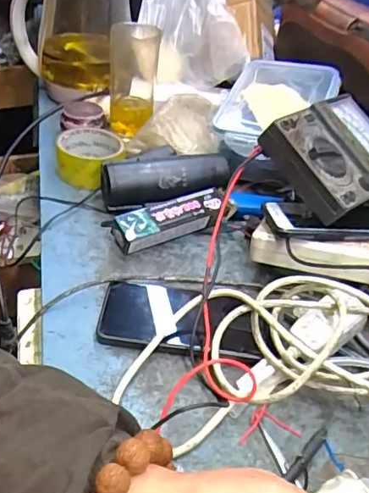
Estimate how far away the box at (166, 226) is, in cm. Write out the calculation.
Opposite edges: (114, 238), (221, 201)
Real size ~ 12.7 cm
Size in pixels = sqrt((221 - 114)**2 + (238 - 201)**2) = 113 px
Focal length ~ 510 px
Depth = focal length * real size / size in pixels = 510 * 12.7 / 113 = 57.3 cm
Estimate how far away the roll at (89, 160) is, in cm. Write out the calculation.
Opposite edges: (55, 151), (125, 151)
Real size ~ 9.1 cm
Size in pixels = 125 - 55 = 70 px
Depth = focal length * real size / size in pixels = 510 * 9.1 / 70 = 66.3 cm
